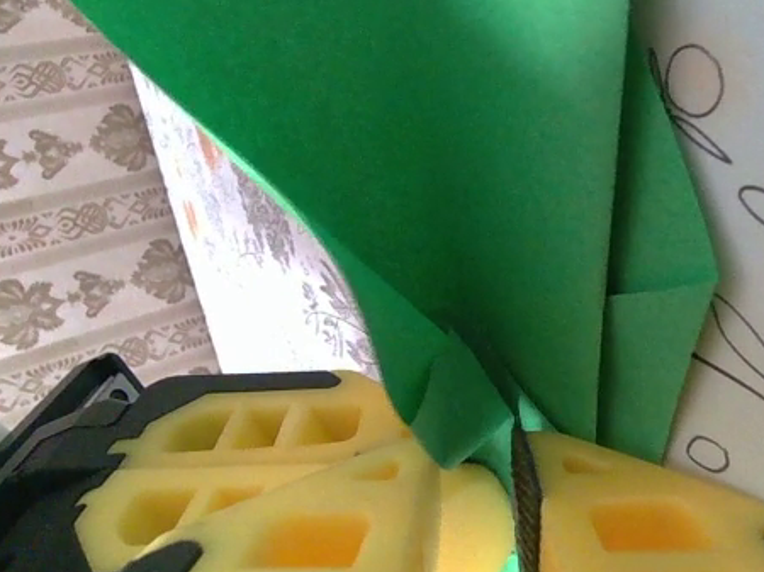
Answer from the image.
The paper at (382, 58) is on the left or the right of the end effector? Looks like left.
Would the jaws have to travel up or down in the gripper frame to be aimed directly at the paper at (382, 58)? The gripper should go up.
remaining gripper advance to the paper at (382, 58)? 0.6 centimetres more.
